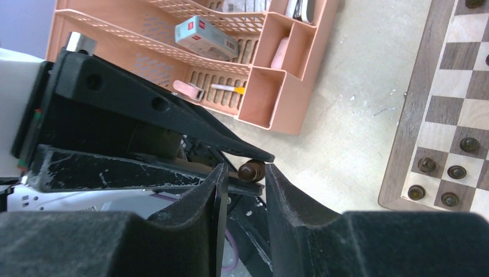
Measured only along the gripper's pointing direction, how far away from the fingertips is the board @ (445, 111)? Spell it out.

Twelve centimetres

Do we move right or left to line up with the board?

Right

